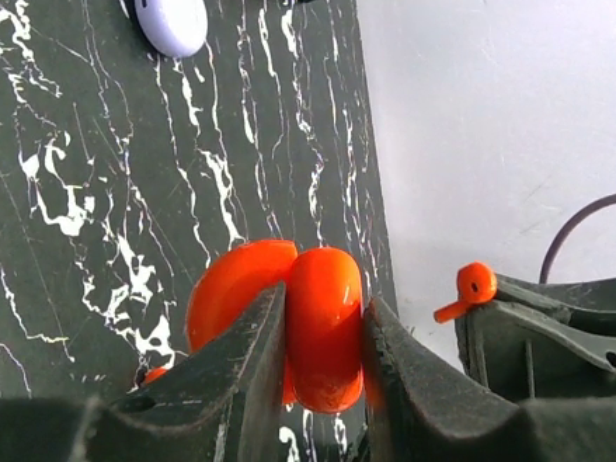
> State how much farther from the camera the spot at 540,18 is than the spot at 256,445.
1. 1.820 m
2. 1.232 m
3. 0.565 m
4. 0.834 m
3
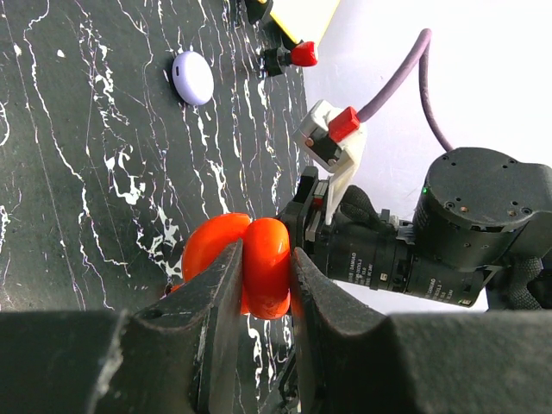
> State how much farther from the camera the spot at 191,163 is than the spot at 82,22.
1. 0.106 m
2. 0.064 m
1
